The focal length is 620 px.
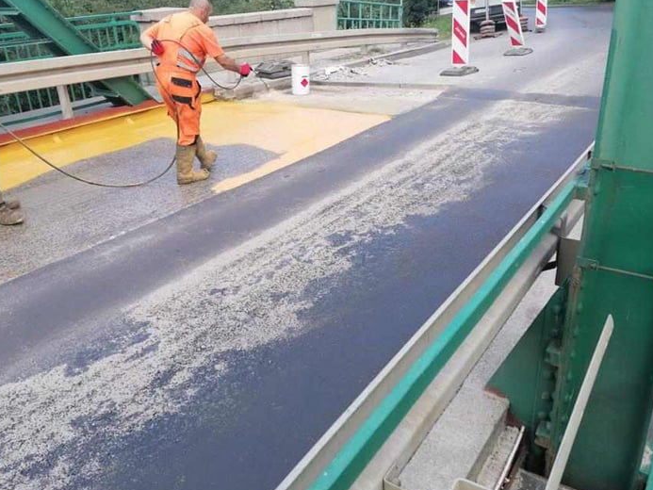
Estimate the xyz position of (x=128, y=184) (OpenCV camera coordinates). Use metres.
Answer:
(-2.12, -0.65, 6.54)

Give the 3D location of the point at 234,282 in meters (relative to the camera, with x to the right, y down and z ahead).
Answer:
(-0.67, 0.27, 4.49)

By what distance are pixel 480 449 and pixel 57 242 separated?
383cm

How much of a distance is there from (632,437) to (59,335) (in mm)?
3388

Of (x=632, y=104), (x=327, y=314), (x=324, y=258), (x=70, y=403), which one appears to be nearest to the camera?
(x=632, y=104)

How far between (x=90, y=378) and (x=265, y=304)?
3.94 feet

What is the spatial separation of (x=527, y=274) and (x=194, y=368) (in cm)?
192

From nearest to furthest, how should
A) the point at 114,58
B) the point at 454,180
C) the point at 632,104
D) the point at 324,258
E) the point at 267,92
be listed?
the point at 632,104
the point at 324,258
the point at 454,180
the point at 114,58
the point at 267,92

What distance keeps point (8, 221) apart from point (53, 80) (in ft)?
10.1

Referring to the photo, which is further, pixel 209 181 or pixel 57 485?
pixel 209 181

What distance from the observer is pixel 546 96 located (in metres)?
9.78

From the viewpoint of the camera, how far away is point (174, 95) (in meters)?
6.28

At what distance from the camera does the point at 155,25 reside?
21.0 ft

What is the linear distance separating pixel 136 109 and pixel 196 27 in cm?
351

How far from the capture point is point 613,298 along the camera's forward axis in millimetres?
2991

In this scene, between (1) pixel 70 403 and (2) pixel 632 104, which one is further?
(1) pixel 70 403

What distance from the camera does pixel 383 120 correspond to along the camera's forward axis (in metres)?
8.83

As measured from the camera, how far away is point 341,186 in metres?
6.30

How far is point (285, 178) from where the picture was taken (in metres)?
6.57

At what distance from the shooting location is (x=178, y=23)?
20.5 ft

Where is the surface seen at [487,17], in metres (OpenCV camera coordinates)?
(5.18, -7.33, 19.82)

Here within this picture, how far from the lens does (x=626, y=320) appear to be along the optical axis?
9.86 ft

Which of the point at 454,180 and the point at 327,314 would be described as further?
the point at 454,180
